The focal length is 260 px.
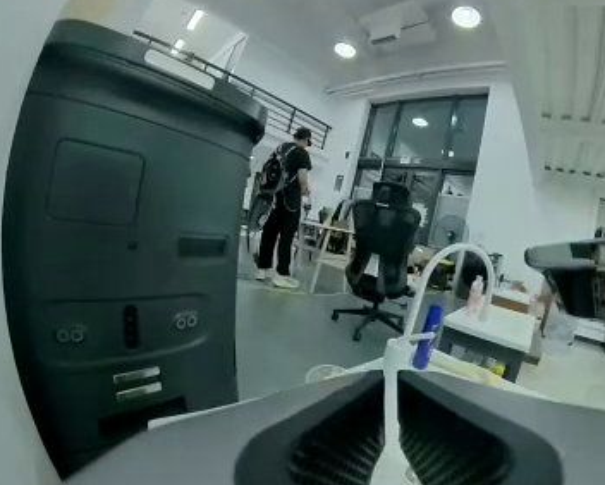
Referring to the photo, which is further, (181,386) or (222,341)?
(222,341)

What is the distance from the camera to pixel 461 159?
455.2cm

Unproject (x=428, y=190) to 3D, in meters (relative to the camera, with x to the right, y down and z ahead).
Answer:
(2.707, -1.201, 5.161)

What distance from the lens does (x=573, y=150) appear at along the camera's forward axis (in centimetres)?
218.7

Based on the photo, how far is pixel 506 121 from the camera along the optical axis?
362.4 centimetres

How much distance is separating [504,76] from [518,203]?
8.999 ft

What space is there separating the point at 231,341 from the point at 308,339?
1.189m

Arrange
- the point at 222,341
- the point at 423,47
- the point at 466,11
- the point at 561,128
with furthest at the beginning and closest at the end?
the point at 423,47, the point at 466,11, the point at 561,128, the point at 222,341

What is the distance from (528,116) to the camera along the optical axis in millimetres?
1852

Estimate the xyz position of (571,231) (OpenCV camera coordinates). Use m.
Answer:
(4.389, -0.231, 2.780)

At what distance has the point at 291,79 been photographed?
6230 millimetres

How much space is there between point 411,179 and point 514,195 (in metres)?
2.404

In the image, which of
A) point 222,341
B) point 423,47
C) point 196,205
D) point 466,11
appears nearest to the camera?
point 196,205

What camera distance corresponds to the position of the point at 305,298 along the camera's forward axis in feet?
8.601

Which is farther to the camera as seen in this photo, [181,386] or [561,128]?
[561,128]

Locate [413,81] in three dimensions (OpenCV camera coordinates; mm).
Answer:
(2345, -3864, 5153)

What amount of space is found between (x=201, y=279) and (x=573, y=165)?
198.12 inches

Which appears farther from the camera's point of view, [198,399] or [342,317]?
[342,317]

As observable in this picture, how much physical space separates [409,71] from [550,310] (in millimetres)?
5681

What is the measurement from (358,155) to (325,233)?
175.78 inches

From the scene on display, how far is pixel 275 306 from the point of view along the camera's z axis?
2321 mm

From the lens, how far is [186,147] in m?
0.509

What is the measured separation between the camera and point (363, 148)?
6.561m
